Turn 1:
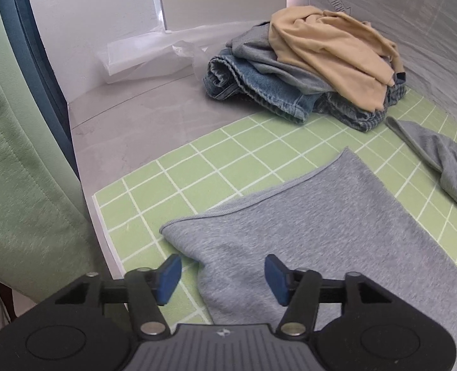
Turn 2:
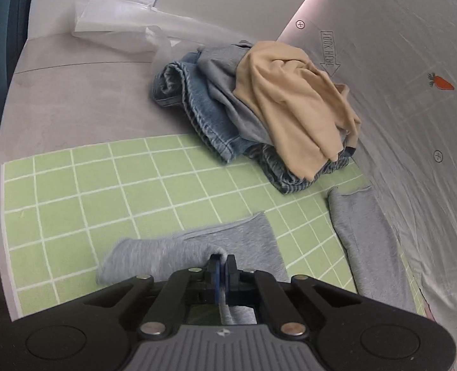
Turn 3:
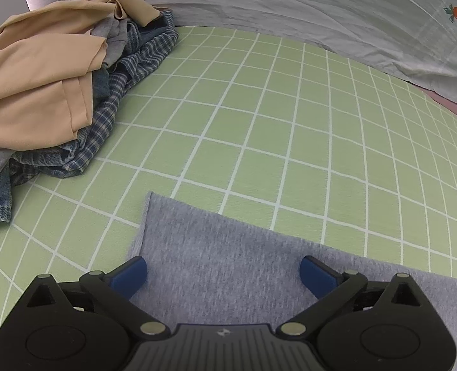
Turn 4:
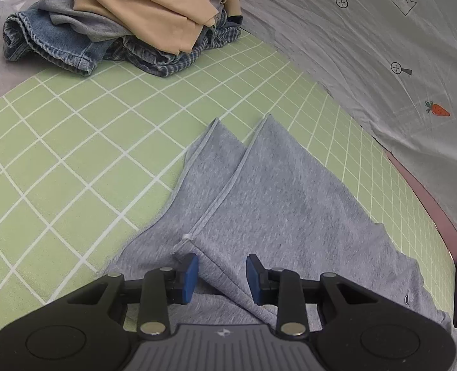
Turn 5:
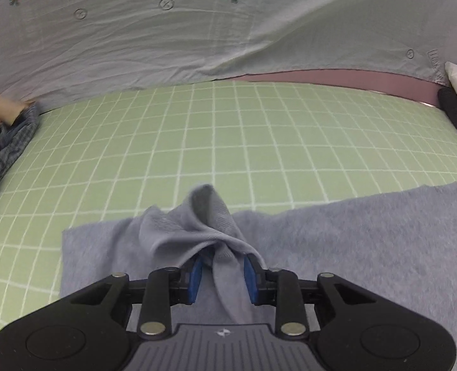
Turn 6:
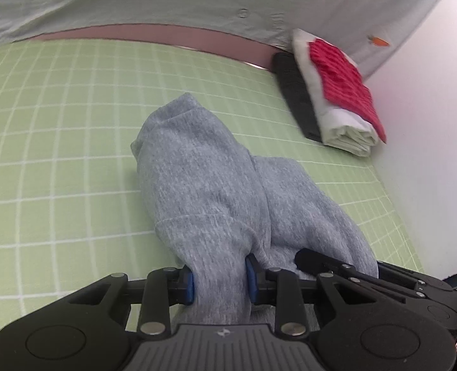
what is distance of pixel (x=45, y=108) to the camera 23.4cm
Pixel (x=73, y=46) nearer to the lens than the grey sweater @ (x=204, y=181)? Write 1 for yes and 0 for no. 0
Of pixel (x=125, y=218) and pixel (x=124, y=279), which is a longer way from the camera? pixel (x=125, y=218)
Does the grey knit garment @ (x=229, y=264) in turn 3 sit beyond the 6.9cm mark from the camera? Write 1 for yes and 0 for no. 1
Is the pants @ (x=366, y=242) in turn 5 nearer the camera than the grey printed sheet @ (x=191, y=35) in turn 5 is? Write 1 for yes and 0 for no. 1
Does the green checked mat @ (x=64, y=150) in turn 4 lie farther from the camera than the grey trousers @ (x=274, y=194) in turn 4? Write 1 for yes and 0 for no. 0
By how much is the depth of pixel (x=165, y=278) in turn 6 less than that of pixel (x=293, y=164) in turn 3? 11.0cm
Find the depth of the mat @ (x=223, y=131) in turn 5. 32.8cm
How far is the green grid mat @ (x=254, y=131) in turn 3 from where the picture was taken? 22.2cm
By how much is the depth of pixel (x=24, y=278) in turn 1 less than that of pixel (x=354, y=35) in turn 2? 31.4cm
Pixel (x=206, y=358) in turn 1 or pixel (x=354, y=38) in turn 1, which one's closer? pixel (x=206, y=358) in turn 1
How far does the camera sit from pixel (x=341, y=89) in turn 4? 50.7cm
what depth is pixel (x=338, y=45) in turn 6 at 59.4cm
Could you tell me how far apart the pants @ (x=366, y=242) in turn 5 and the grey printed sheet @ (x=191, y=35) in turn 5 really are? 45.7cm
